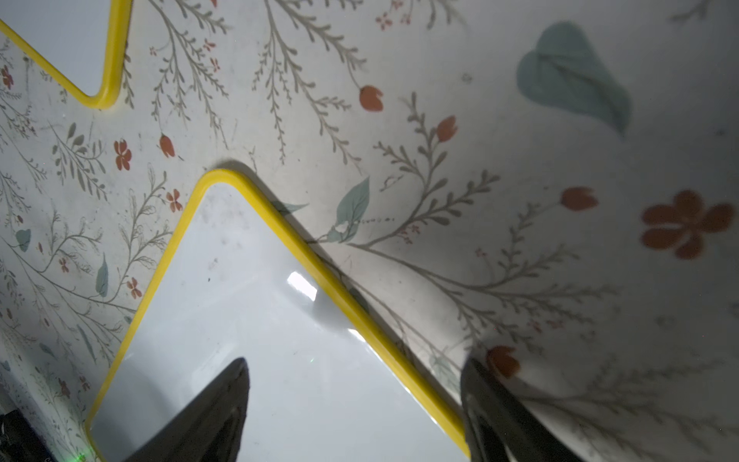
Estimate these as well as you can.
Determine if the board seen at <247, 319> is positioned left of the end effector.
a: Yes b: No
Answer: a: Yes
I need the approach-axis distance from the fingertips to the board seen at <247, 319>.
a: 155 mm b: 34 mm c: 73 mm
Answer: b: 34 mm
